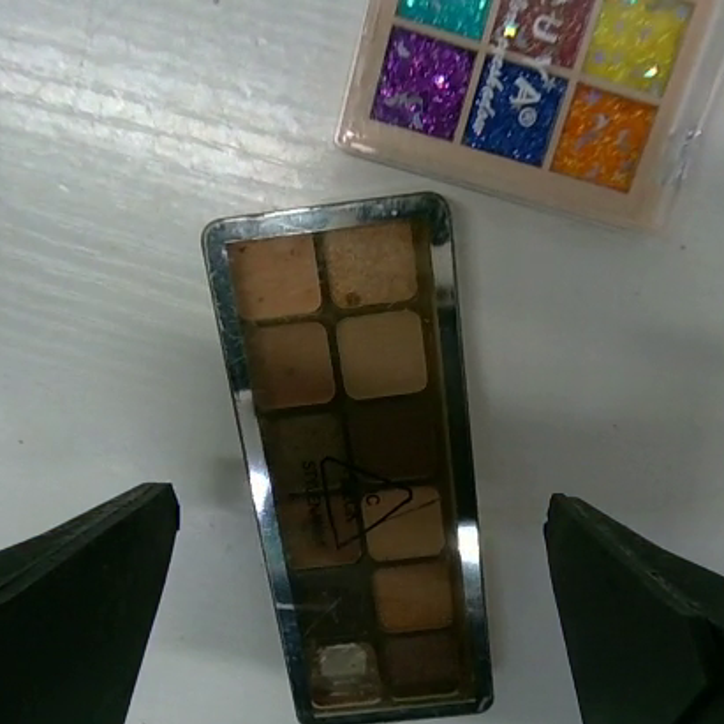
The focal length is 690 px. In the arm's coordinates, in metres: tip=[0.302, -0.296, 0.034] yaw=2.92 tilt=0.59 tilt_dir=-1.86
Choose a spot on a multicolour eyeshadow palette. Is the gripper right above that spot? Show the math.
Multicolour eyeshadow palette: at (557, 104)
Spot straight below the gripper: (356, 480)
Error right in the image ~ 0.041 m
Error up in the image ~ 0.082 m
Image right, in the arm's axes = (cos(yaw), sin(yaw)) = (cos(2.92), sin(2.92)) = (-0.976, 0.220)
Image up, in the arm's axes = (-sin(yaw), cos(yaw)) = (-0.220, -0.976)
Move = error right * image right + error up * image up = 0.041 * (-0.976, 0.220) + 0.082 * (-0.220, -0.976) = (-0.058, -0.071) m
New position = tip + move = (0.302, -0.296) + (-0.058, -0.071) = (0.244, -0.367) m
Length of the move = sqrt((-0.058)**2 + (-0.071)**2) = 0.092 m
Lined up (within 0.02 m)? 0.092 >= 0.02, so no
